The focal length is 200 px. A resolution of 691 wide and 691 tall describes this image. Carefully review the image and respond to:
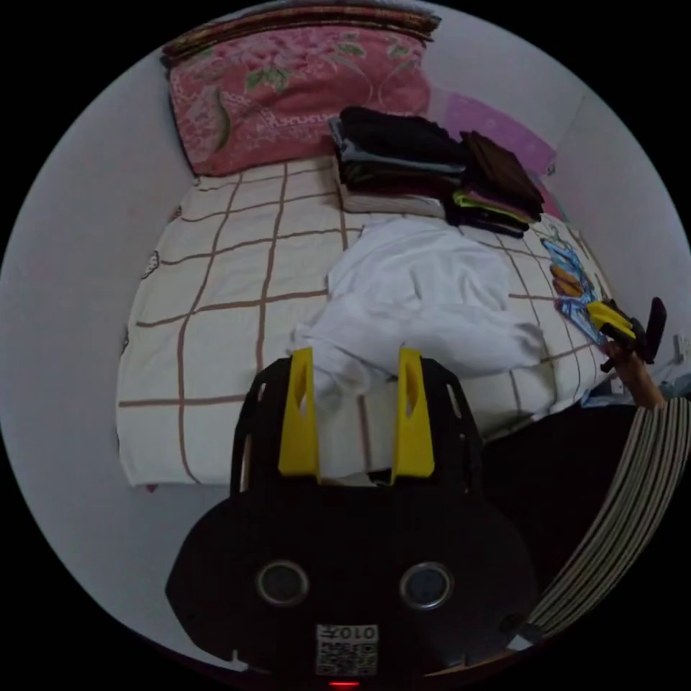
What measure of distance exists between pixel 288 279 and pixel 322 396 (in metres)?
0.255

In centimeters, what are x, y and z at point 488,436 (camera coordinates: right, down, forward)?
(29.2, 17.5, 34.1)

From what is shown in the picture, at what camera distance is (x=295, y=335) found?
0.369m

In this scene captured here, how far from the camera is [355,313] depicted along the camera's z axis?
380 mm

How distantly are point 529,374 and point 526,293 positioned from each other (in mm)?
257

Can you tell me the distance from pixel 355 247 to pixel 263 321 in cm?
26.5

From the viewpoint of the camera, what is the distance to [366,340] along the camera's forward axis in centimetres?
36.6

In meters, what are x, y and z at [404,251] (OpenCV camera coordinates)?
(0.136, -0.242, 0.441)

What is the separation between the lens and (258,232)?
45.8 centimetres

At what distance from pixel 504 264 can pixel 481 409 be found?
0.451 m

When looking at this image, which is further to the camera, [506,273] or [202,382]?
[506,273]

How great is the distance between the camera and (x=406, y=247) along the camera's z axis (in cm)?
44.5

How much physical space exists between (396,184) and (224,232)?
494mm

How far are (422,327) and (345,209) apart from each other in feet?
1.350

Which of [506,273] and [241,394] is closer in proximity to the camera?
[241,394]

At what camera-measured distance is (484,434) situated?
34.1cm

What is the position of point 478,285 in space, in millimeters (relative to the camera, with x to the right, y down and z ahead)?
(327, -168, 431)

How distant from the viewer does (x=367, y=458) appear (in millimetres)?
316

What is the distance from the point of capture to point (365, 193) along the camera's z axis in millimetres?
441

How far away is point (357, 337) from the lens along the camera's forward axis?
0.367 meters
